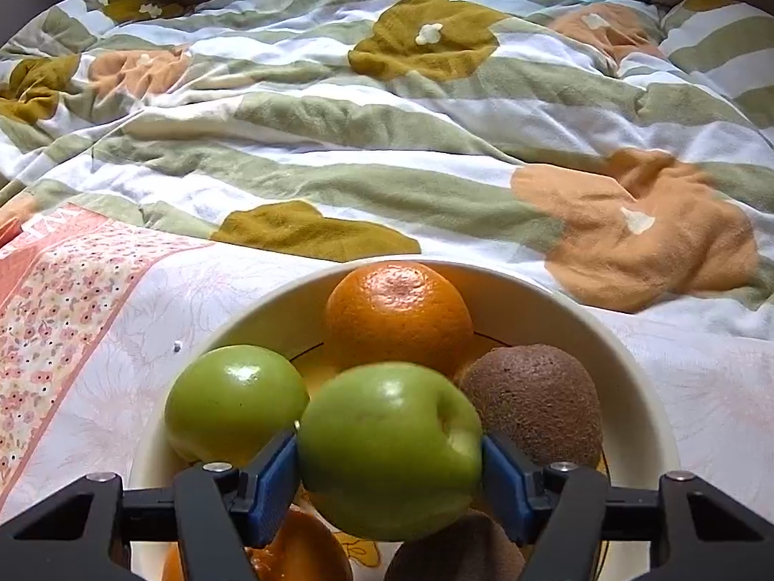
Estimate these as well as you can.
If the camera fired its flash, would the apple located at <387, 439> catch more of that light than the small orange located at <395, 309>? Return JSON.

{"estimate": "yes"}

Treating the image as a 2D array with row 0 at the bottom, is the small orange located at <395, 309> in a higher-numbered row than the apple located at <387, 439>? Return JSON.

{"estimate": "yes"}

